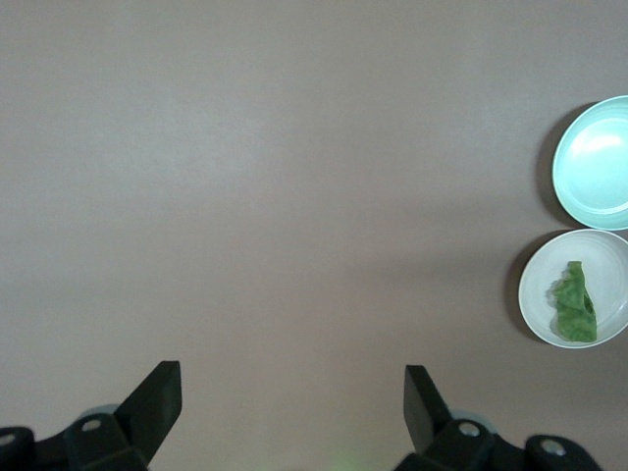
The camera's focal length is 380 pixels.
Prompt: Could you estimate how far the spot at column 496, row 123 is from the camera? Reply in plain English.
Response: Maybe 581 mm.

Prompt: Report the point-to-point distance between the spot at column 150, row 242 and the spot at column 496, row 123. Reply in plain English.
Response: The distance is about 580 mm.

Prompt: How far into the scene is the spot at column 10, row 303, counting from the camera? Reply in plain English.
Response: It's roughly 644 mm from the lens.

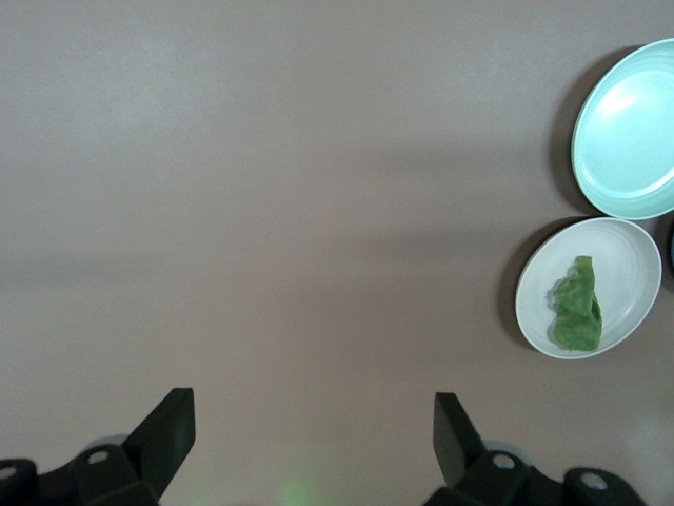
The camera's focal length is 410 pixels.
Prompt: Could you estimate how far the spot at column 355, row 211 is from the camera? Reply in plain English.
Response: Maybe 482 mm.

Prompt: Report the point-to-point distance between the spot at column 43, row 45 and the spot at column 240, row 388. Reply in plain English.
Response: The distance is about 436 mm.

Prompt: How far into the scene is the spot at column 82, row 342, counting from the camera? Reply in plain English.
Response: It's roughly 497 mm from the lens.

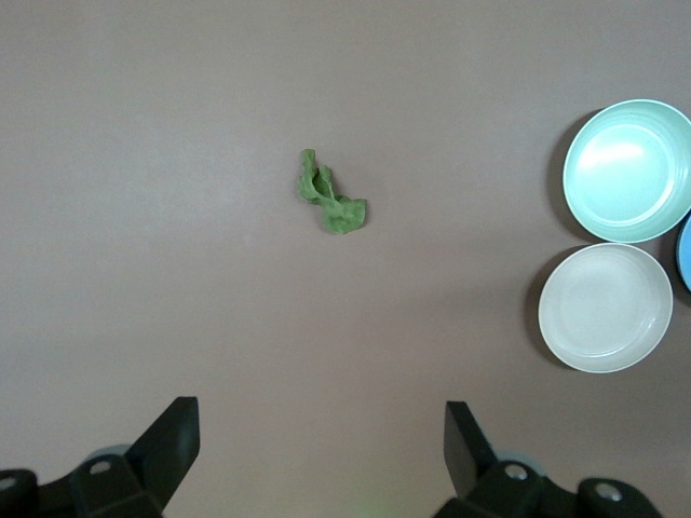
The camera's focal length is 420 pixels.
Prompt: Could you estimate how far the spot at column 251, row 233 is from the camera? Reply in plain English.
Response: Maybe 622 mm.

Prompt: Report the point-to-point distance between the spot at column 505, row 358 and the spot at column 251, row 233. Reply in plain English.
Response: The distance is about 435 mm.

Prompt: How far into the scene is the spot at column 35, row 208, counting from the camera? Reply in plain English.
Response: It's roughly 616 mm from the lens.

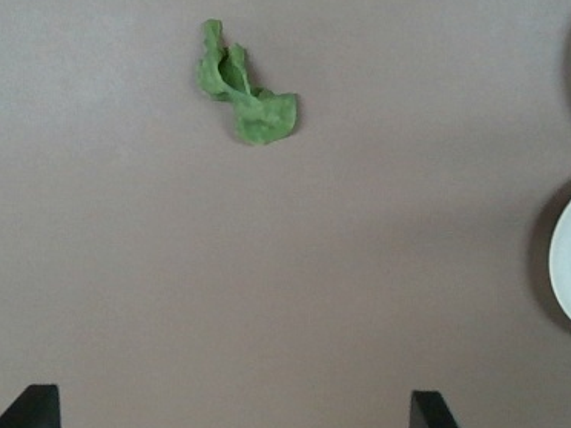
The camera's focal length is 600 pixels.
Prompt: Could you estimate how far the spot at column 77, row 209 is from the camera? Reply in plain English.
Response: Maybe 609 mm.

Prompt: Report the point-to-point distance between the spot at column 254, row 149 and the spot at column 484, row 6. Reply in plain English.
Response: The distance is about 265 mm.

Prompt: How far into the scene is the spot at column 254, row 149, counting from the camera? Reply in plain English.
Response: It's roughly 601 mm from the lens.

